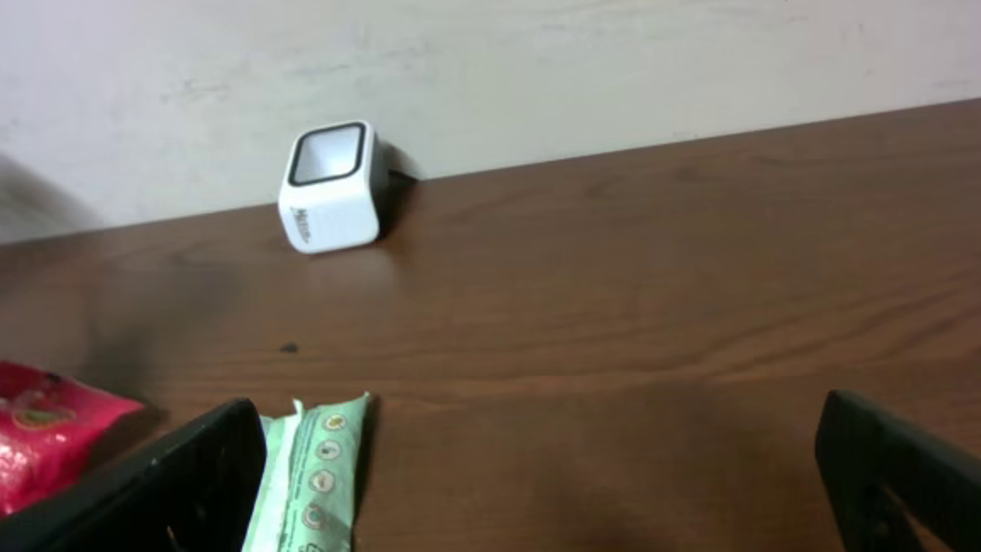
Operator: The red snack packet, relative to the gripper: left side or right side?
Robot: left
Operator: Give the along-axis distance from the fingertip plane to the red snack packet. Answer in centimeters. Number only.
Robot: 18.0
